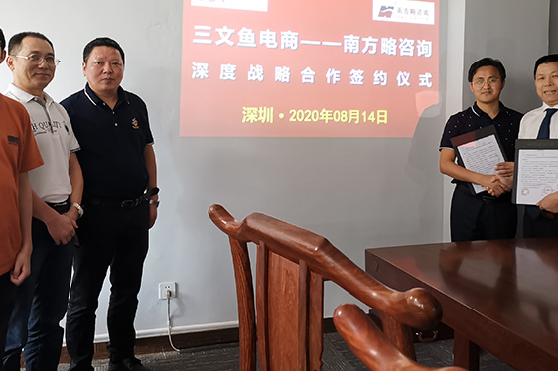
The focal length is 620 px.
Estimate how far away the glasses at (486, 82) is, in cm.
328.7
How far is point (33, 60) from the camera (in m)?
2.515
